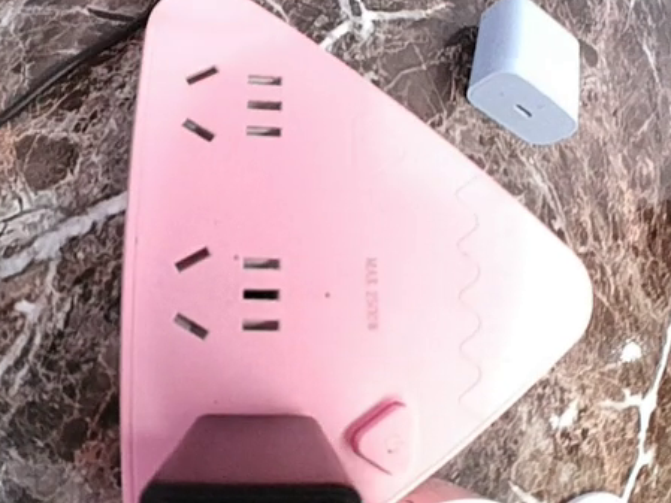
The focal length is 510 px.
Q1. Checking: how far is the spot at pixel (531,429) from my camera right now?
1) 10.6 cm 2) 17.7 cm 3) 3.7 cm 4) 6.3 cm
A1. 2

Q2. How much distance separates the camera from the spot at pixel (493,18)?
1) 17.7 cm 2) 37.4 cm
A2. 1

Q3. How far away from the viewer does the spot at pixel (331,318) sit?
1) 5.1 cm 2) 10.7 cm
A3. 2

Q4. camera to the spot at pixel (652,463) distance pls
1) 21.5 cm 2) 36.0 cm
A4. 1

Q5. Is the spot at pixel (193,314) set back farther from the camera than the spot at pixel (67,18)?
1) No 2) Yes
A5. 1

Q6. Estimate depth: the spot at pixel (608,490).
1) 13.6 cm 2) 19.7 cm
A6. 2

